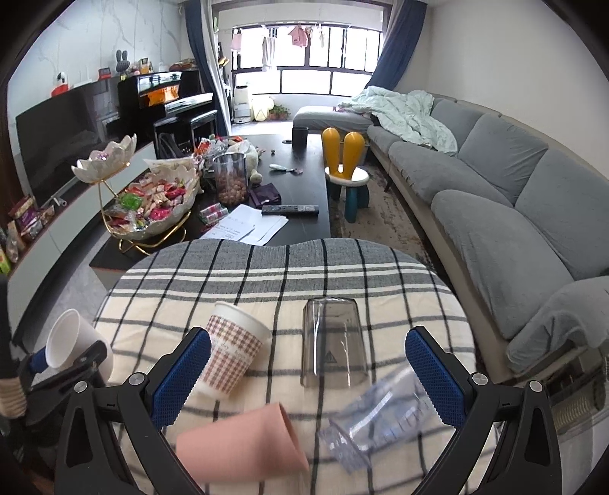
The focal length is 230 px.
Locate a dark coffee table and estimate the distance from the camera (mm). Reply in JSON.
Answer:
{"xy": [312, 230], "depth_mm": 598}

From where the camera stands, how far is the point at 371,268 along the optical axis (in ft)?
1.230

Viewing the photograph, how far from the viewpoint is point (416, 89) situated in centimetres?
222.8

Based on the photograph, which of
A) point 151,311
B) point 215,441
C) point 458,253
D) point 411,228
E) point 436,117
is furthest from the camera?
point 436,117

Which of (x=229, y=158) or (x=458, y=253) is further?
(x=458, y=253)

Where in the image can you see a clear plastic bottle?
[380, 422]

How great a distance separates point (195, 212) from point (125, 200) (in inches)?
8.94

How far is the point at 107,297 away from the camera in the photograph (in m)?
0.299

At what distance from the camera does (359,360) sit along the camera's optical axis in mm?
262

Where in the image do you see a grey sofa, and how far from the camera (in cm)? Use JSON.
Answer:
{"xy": [495, 198], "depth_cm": 93.8}

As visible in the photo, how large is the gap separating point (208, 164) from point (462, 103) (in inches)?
94.50

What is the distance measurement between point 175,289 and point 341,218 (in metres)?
1.181

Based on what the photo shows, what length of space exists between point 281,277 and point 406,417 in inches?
10.20

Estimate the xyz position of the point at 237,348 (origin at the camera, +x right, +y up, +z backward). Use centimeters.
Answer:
(-6.9, -8.6, -21.5)

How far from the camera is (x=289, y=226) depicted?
1.973 feet

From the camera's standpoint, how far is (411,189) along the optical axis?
1202 millimetres

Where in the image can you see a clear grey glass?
(333, 342)

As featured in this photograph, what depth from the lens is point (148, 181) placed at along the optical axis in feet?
1.888

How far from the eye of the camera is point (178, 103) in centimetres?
165.3

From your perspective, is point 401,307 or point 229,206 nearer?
point 401,307

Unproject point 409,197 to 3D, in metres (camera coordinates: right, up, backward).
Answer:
(0.596, 0.377, -1.249)

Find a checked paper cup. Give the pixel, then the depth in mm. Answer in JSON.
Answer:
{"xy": [234, 348], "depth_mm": 213}

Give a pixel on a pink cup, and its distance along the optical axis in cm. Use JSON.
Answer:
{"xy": [243, 443], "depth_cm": 13.9}
